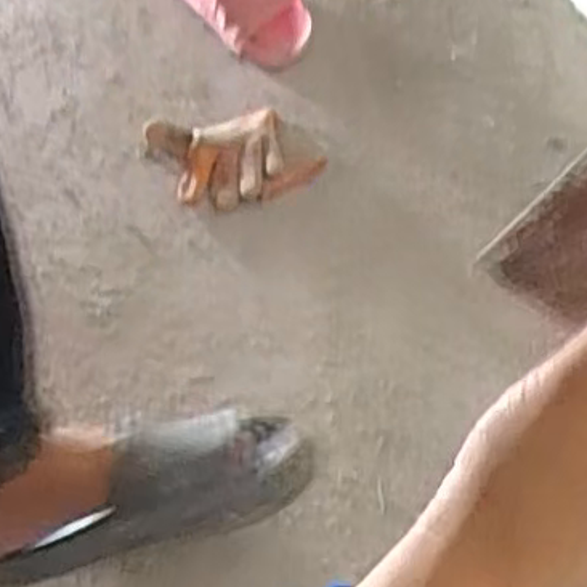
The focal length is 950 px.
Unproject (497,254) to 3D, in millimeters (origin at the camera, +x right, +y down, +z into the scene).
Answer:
(80, -15, 370)

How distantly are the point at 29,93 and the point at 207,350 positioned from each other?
453 mm

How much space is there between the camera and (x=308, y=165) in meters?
1.012

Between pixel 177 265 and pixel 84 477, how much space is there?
12.15 inches

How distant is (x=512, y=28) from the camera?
110.9 cm

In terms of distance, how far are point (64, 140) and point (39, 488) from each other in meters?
0.492

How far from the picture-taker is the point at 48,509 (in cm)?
70.9

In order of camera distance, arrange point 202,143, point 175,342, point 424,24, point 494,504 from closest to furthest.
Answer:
point 494,504 → point 175,342 → point 202,143 → point 424,24

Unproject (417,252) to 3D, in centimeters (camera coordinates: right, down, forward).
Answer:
(12.5, -4.1, 95.5)

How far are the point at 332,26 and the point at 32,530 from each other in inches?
27.17

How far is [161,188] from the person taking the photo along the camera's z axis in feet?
3.330

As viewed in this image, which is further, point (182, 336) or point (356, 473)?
point (182, 336)

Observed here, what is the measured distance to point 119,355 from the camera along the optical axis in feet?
2.934

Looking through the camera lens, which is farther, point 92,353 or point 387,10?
point 387,10

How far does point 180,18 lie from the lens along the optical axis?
1204mm

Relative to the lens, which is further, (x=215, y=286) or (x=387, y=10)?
(x=387, y=10)

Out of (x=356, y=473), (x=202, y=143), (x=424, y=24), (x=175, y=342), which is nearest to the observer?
(x=356, y=473)

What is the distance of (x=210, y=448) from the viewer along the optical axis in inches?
28.32

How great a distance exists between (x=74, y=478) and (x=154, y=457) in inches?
2.38

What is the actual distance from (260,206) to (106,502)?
0.383m

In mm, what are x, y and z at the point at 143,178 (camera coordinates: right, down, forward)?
(-161, -123, 1030)

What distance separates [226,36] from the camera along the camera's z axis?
1157mm

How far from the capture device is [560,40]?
3.612ft
